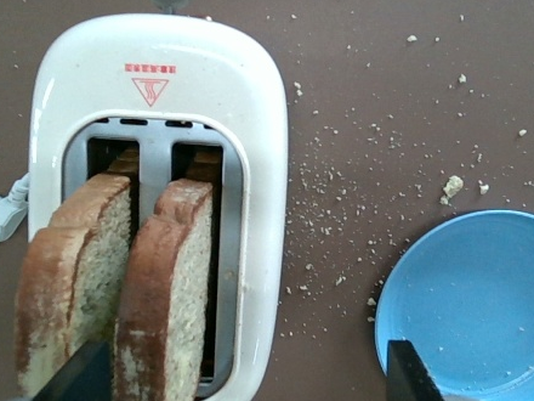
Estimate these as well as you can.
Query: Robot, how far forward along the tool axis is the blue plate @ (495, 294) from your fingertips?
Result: 242 millimetres along the approach axis.
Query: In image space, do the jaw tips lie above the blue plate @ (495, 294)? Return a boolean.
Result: False.
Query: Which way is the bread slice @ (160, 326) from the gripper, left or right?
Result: Pretty sure it's left.
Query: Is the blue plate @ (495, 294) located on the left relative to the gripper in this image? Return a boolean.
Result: False
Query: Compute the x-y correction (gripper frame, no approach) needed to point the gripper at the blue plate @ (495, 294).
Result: Move 200 millimetres to the right and 66 millimetres down.
